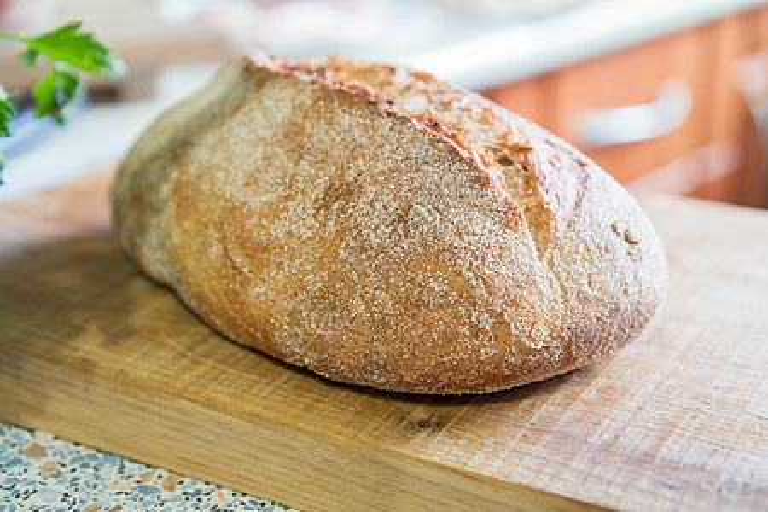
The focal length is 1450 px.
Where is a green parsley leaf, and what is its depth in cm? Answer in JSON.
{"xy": [77, 50], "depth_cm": 64.6}
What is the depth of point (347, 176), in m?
0.613
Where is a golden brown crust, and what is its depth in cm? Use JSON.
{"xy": [384, 229], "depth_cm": 59.4}
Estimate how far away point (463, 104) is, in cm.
66.1
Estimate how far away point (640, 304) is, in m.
0.611
